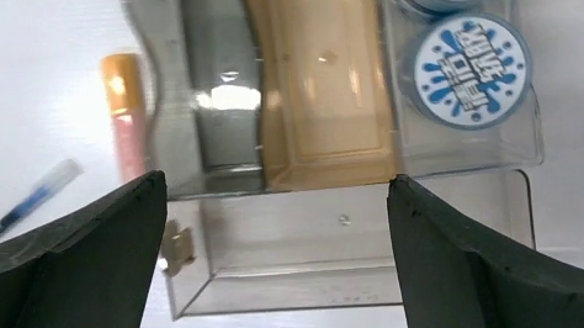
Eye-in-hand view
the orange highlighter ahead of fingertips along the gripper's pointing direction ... 18.0 centimetres.
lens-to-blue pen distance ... 39.3 centimetres.
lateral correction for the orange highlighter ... Left.
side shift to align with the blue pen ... 18.0 centimetres left.
